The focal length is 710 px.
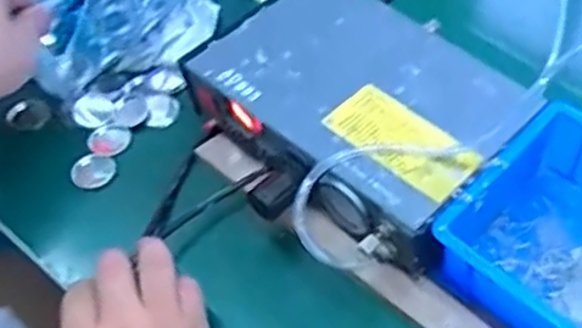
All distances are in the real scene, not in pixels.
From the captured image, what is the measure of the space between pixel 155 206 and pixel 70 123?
0.117 meters

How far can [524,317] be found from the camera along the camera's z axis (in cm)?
44.0

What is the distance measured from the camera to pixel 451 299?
48.4 centimetres

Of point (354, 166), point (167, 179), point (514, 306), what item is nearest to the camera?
point (514, 306)

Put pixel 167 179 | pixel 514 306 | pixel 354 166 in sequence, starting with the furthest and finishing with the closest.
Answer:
1. pixel 167 179
2. pixel 354 166
3. pixel 514 306

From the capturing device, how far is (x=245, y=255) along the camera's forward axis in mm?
546

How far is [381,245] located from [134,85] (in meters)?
0.280

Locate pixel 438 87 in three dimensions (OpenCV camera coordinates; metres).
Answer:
(0.108, -0.056, 0.517)

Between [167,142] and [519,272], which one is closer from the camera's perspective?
[519,272]

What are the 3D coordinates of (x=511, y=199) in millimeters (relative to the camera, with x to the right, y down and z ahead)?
(165, 25, 514)

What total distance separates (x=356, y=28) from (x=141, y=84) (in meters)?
0.201

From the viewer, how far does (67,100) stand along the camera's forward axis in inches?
24.82

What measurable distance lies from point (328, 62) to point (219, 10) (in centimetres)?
17.1

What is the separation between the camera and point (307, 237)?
18.80 inches

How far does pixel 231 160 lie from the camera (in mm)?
574

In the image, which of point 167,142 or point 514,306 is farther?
point 167,142

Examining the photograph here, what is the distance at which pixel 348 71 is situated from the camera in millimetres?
538

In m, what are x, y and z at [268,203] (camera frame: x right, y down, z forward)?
(-0.014, 0.028, 0.507)

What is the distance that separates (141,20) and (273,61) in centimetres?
14.3

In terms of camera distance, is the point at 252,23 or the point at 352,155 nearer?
the point at 352,155

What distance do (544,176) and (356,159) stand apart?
155 mm

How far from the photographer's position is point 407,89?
0.518 metres

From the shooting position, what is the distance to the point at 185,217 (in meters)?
0.541
